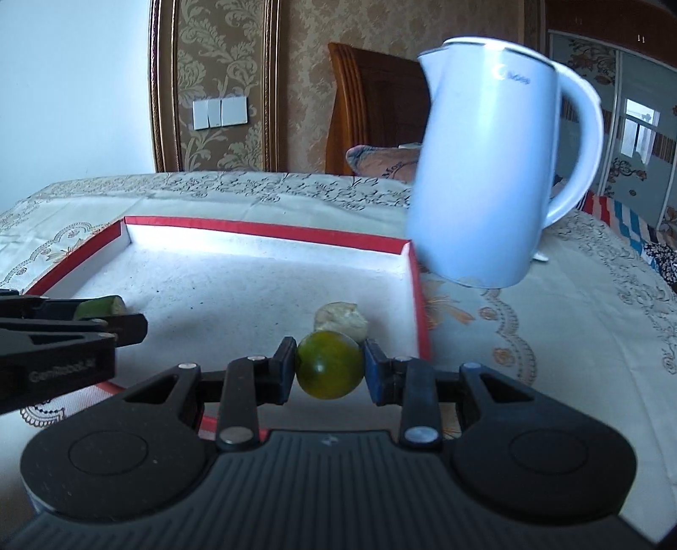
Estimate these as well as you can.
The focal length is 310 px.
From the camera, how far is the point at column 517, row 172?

9.3 inches

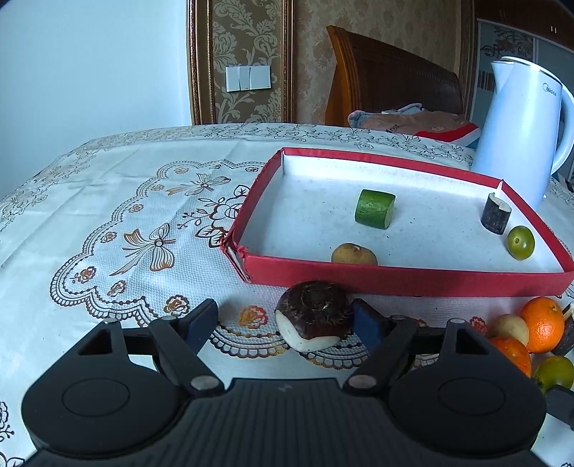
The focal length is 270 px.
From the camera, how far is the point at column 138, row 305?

6.5 inches

